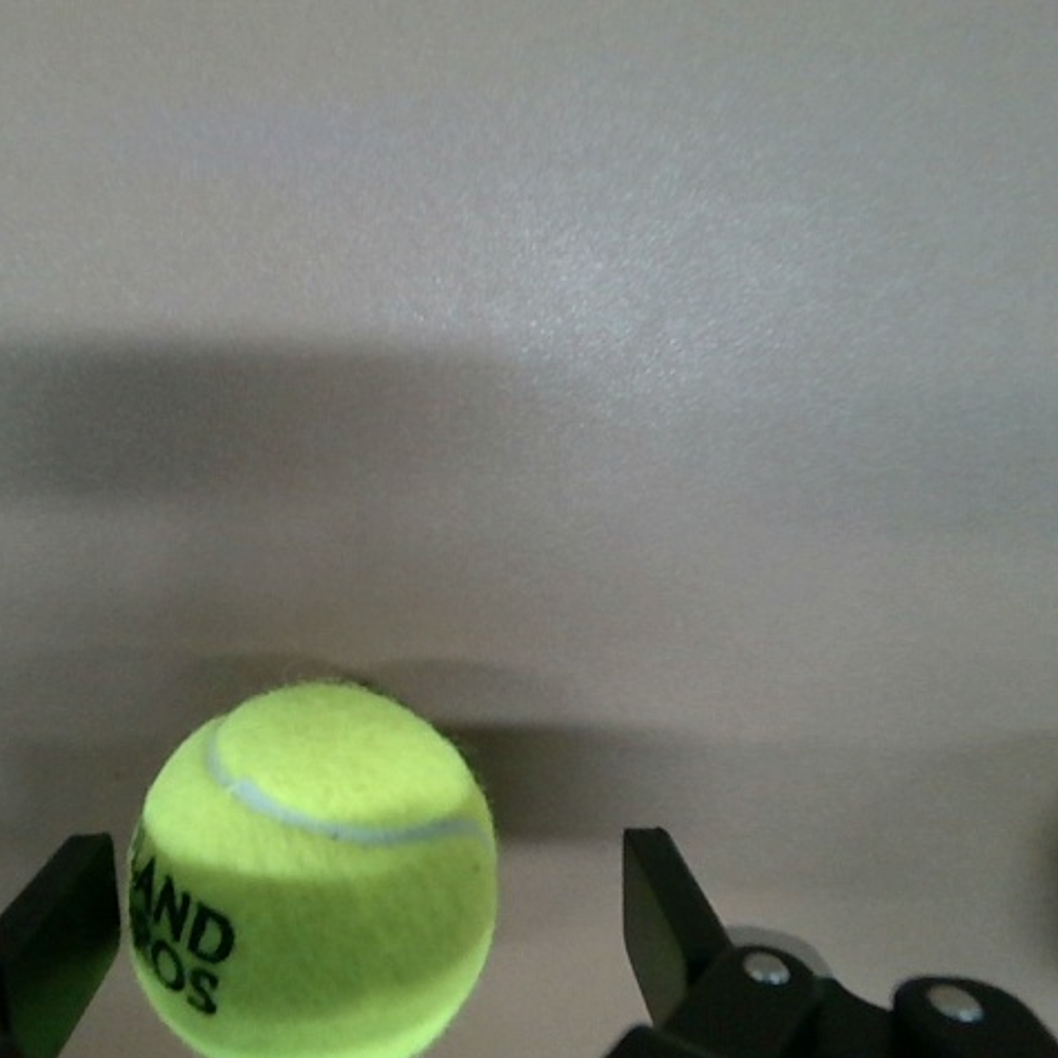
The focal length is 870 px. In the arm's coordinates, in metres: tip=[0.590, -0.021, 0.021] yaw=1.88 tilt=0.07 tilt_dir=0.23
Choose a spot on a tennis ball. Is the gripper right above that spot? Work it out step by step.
Tennis ball: at (317, 869)
Where the gripper would land: (371, 851)
Error right in the picture ≈ -0.007 m
Error up in the picture ≈ 0.016 m (as if seen from straight overhead; perspective puts the point's pixel below the landing spot)
Picture right, in the arm's axes = (cos(yaw), sin(yaw)) = (cos(1.88), sin(1.88)) = (-0.304, 0.953)
Picture up, in the arm's axes = (-sin(yaw), cos(yaw)) = (-0.953, -0.304)
Move = error right · picture right + error up · picture up = -0.007 · (-0.304, 0.953) + 0.016 · (-0.953, -0.304) = (-0.013, -0.012) m
New position = tip + move = (0.590, -0.021) + (-0.013, -0.012) = (0.577, -0.033) m
Length of the move = √((-0.013)² + (-0.012)²) = 0.018 m
Lined up (within 0.02 m)? 0.018 < 0.02, so yes
